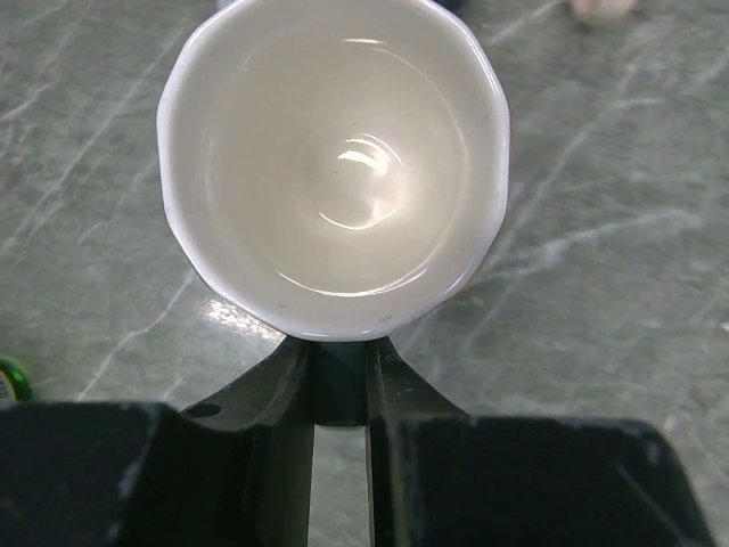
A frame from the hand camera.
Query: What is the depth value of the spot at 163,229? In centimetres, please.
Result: 28.2 cm.
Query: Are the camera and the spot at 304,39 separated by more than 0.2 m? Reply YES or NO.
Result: NO.
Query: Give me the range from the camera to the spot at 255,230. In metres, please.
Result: 0.107 m.
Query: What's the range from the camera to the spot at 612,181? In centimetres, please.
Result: 27.0 cm.
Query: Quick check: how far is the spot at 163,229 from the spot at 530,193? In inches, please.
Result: 9.1 in.
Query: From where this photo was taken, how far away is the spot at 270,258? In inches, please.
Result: 4.2 in.
